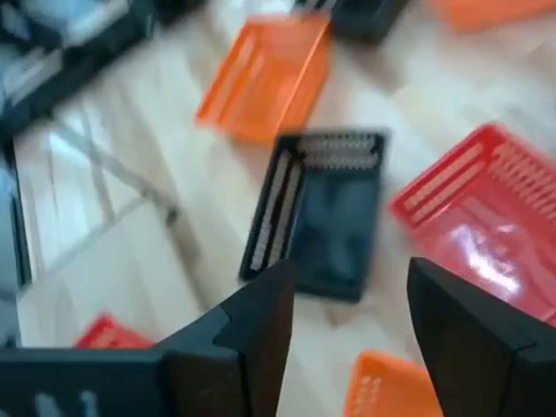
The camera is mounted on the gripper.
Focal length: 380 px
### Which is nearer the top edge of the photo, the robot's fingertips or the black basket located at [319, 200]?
The black basket located at [319, 200] is closer to the top edge than the robot's fingertips.

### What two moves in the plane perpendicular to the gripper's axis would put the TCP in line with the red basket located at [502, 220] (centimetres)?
Move the gripper 14.9 centimetres right and 6.9 centimetres down.

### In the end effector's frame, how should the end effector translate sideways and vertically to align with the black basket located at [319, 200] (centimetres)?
Move 1.1 centimetres left and 7.5 centimetres down.

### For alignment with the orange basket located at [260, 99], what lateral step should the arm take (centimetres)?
Probably 8.6 centimetres left.

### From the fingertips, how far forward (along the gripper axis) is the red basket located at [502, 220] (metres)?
Something like 0.209 metres.

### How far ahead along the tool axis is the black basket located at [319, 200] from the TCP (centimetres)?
Roughly 27.9 centimetres.

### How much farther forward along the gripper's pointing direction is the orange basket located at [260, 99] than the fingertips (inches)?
Close to 15.9 inches.

